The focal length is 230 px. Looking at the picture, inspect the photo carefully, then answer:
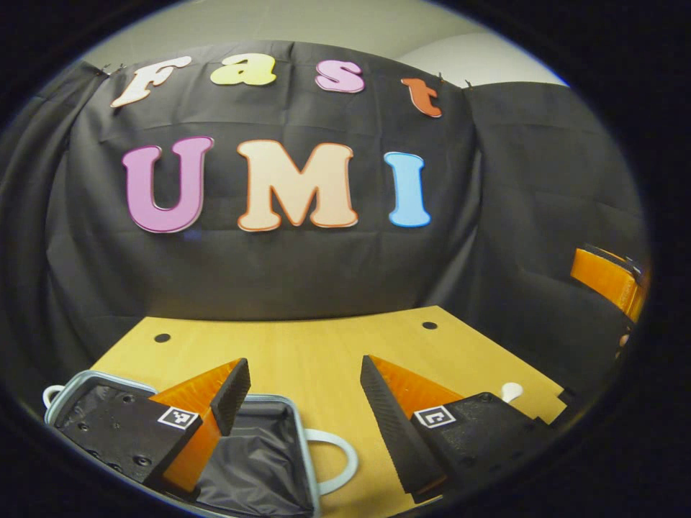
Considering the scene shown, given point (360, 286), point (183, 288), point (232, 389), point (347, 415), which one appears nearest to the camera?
point (232, 389)

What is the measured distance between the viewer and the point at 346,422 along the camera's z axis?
302 millimetres

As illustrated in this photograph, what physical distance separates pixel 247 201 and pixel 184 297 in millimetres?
370

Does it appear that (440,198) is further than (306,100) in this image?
Yes

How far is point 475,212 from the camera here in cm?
80.6

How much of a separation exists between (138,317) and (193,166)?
57.7 centimetres

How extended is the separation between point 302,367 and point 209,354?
0.750ft

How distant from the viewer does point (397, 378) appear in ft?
0.360

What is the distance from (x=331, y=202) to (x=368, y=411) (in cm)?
57.8

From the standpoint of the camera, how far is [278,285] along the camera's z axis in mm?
632

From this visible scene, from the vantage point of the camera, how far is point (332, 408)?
337mm

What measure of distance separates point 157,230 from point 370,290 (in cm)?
67.9

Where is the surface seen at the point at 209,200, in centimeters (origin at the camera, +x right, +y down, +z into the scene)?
(-34.8, -17.9, 50.6)

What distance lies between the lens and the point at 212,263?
0.552 metres

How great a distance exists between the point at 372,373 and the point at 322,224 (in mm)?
555

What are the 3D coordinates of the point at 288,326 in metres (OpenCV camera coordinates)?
(-0.161, 0.222, 0.625)

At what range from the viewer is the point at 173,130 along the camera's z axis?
0.413m

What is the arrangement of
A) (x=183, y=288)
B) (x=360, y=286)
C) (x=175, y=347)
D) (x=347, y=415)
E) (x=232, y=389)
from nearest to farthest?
1. (x=232, y=389)
2. (x=347, y=415)
3. (x=175, y=347)
4. (x=183, y=288)
5. (x=360, y=286)

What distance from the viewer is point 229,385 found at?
9.0cm

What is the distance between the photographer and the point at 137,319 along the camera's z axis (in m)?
0.500

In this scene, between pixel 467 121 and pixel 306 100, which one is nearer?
pixel 306 100

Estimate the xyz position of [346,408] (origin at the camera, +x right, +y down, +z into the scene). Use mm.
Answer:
(17, 307, 339)

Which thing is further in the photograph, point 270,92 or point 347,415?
point 270,92
